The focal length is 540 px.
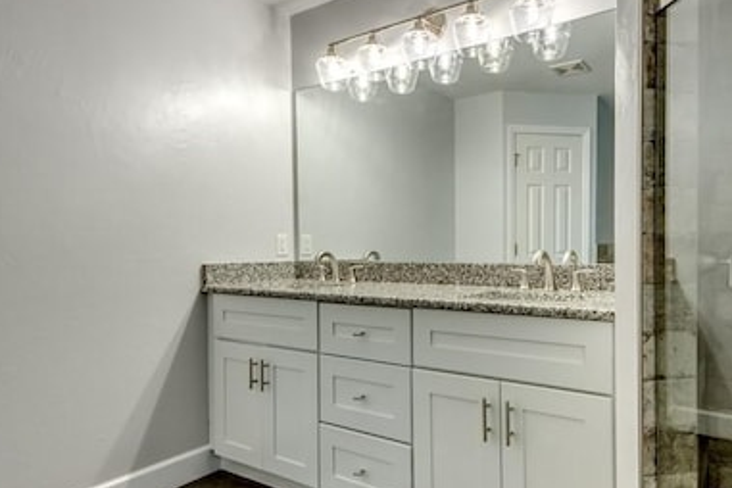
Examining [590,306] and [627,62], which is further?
[590,306]

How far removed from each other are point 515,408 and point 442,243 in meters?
0.95

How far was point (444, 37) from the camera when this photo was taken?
227 cm

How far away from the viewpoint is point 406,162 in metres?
2.49

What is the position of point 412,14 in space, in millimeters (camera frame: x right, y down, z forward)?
(217, -1000, 2374)

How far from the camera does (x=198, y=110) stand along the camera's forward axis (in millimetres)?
2468

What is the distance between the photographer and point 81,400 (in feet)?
6.92

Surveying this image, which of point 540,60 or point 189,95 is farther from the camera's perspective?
point 189,95

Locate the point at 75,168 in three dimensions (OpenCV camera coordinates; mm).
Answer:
(-1027, -270, 2104)

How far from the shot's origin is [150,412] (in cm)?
230

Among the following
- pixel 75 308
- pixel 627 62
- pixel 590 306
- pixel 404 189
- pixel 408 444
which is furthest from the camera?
pixel 404 189

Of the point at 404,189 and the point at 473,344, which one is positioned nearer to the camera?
the point at 473,344

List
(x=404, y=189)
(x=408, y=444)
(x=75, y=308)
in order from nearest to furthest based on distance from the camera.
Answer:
(x=408, y=444)
(x=75, y=308)
(x=404, y=189)

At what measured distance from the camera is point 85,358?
212 centimetres

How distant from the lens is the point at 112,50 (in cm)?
221

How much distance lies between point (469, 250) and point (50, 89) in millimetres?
1641

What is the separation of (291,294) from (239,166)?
817 millimetres

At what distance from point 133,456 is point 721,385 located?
2.15 metres

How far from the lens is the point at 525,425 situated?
150cm

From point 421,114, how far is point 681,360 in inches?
62.4

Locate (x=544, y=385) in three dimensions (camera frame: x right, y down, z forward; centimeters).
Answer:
(51, 40, 147)

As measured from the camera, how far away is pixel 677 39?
1.16 m

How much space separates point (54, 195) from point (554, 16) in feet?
6.29
